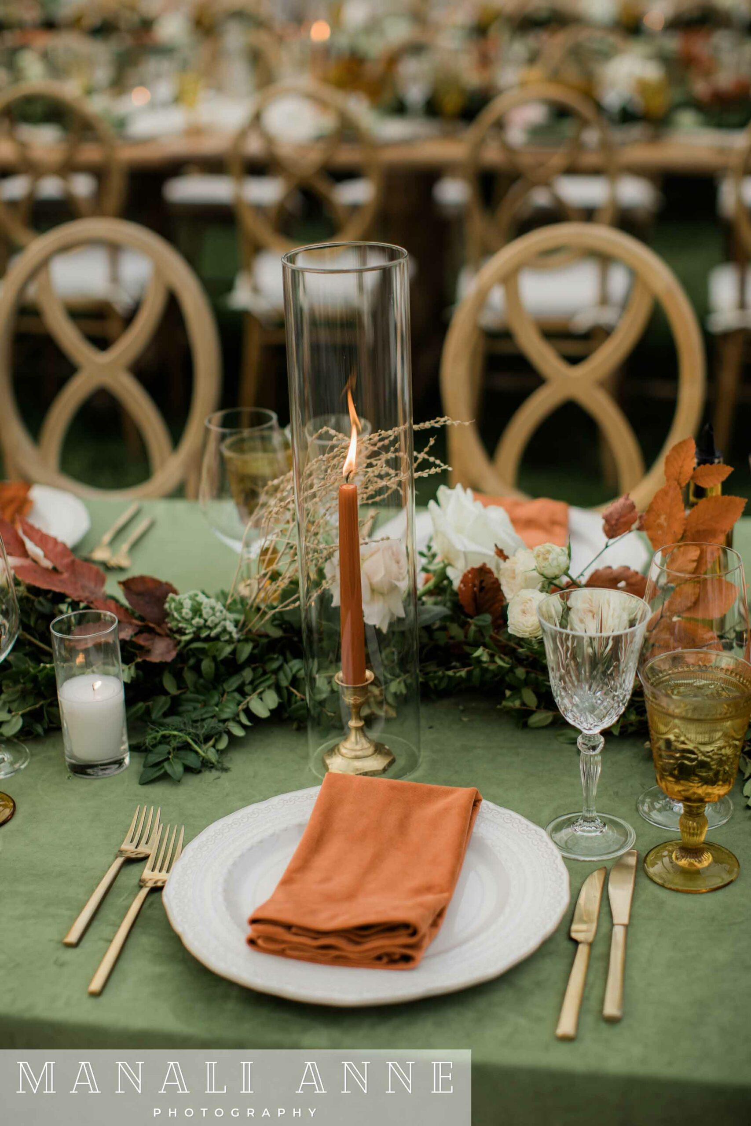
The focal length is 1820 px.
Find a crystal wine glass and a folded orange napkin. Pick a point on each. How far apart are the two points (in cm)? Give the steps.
Crystal wine glass: pixel (591, 700), depth ≈ 137.4 cm
Folded orange napkin: pixel (369, 875), depth ≈ 132.2 cm
Gap in the image plane ≈ 20.8 cm
Depth gap = 137.4 − 132.2 = 5.2 cm
Distance = √(gap in the image plane² + depth gap²) = √(20.8² + 5.2²) = 21.4 cm
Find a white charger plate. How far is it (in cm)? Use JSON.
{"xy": [459, 953], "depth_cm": 127.9}
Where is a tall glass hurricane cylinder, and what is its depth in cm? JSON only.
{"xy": [382, 473], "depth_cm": 149.3}
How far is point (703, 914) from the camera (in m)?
1.331
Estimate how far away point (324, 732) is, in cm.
152.2
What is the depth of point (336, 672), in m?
1.498
